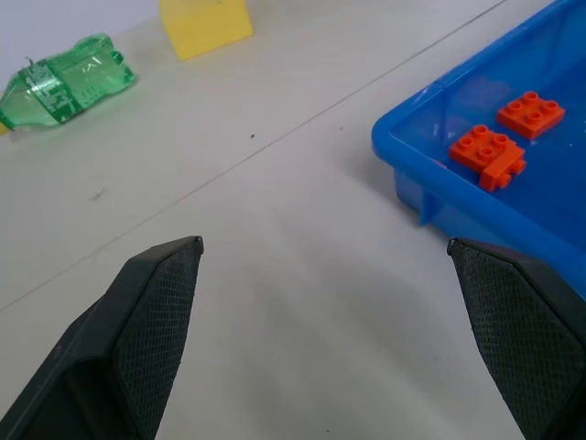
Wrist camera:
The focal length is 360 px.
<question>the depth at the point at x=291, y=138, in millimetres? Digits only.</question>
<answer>299</answer>
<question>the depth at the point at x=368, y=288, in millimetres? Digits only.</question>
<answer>197</answer>
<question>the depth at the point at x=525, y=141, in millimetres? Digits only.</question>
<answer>236</answer>
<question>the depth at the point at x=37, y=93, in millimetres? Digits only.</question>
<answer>367</answer>
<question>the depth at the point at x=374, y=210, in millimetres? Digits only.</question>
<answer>231</answer>
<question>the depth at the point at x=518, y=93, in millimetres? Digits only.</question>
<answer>253</answer>
